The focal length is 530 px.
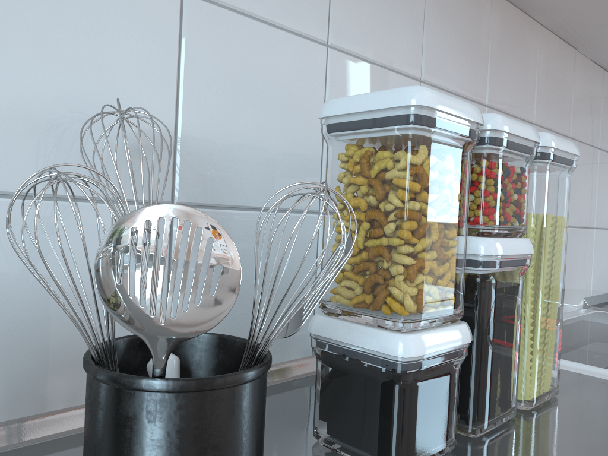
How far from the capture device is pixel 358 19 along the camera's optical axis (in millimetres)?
618

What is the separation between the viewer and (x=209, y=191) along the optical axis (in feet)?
1.59

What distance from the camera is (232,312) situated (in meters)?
0.51

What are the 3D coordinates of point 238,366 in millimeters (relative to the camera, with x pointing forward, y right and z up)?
(310, -29, -85)

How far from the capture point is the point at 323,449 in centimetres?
39

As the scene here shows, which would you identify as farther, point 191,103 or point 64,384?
point 191,103

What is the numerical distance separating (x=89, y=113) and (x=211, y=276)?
0.25 m

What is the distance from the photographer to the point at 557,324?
1.73ft

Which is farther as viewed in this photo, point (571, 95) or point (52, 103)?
point (571, 95)

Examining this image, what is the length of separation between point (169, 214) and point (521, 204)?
35 cm

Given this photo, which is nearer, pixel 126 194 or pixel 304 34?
pixel 126 194

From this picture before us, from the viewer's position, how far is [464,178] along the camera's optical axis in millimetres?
386

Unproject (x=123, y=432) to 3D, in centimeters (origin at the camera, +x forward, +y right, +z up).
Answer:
(23, -7, -9)

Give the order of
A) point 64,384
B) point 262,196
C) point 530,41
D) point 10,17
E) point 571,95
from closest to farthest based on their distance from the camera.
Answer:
point 10,17 < point 64,384 < point 262,196 < point 530,41 < point 571,95

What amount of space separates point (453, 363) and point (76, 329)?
0.29 m

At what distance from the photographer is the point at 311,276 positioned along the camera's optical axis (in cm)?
23

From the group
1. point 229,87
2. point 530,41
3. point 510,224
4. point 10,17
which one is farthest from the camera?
point 530,41

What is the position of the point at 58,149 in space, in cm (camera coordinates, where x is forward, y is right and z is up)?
(39, -17, 5)

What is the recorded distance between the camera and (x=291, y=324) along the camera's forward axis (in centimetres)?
28

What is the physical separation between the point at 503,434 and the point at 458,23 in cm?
58

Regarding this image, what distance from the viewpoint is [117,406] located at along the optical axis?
0.23 metres

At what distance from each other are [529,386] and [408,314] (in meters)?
0.22

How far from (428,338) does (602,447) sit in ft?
0.65
